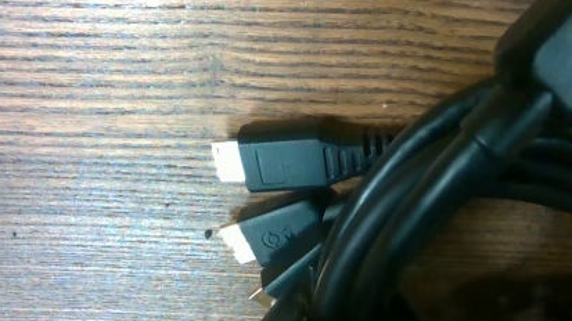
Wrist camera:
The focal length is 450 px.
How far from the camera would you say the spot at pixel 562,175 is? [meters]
From where the picture was taken, the spot at pixel 562,175 is about 0.079 m away.

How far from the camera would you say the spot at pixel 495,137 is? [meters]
From where the picture was taken, the spot at pixel 495,137 is about 0.063 m away.

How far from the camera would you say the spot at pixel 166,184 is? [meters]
From where the picture was taken, the spot at pixel 166,184 is about 0.116 m away.

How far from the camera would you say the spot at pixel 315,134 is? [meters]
From where the picture was taken, the spot at pixel 315,134 is about 0.099 m away.

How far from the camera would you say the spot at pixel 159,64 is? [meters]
From where the picture was taken, the spot at pixel 159,64 is about 0.104 m away.

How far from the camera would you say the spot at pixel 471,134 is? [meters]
From where the picture was taken, the spot at pixel 471,134 is about 0.065 m away.

